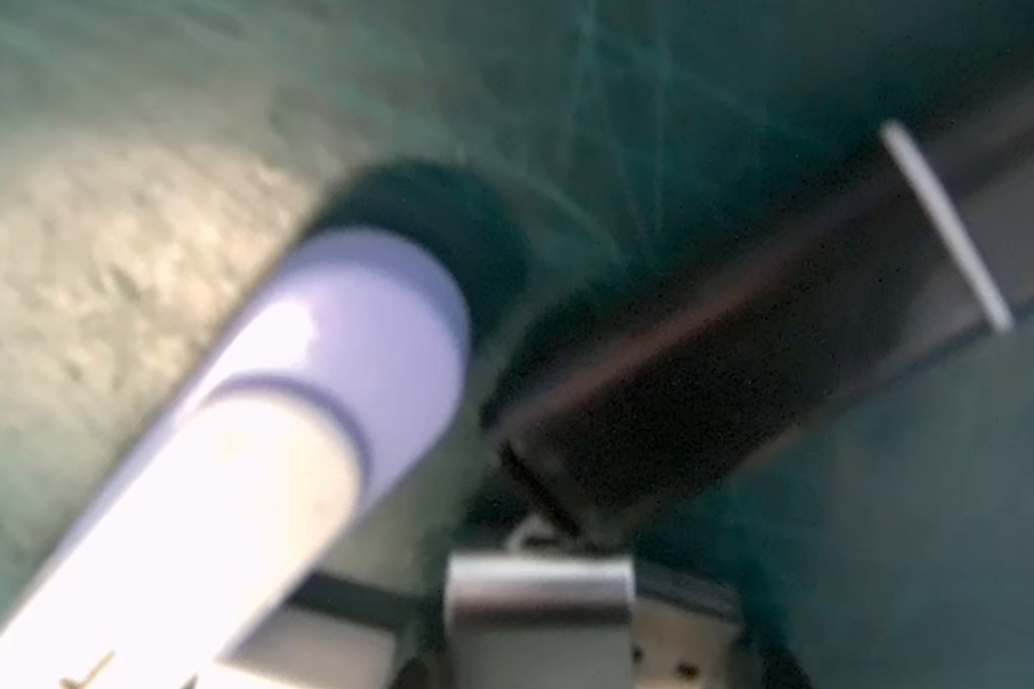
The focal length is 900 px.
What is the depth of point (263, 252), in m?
0.08
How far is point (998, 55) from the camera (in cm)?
7.1
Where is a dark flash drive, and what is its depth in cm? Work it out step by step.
Location: (998, 197)
Edge pixels: (795, 202), (895, 377)
Apparent size = √((895 − 795)² + (377 − 202)²) = 202 px
Real size ≈ 1.5 cm
Distance = focal length × real size ÷ apparent size = 900 × 1.5 ÷ 202 = 6.7 cm
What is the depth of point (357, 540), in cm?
9.0
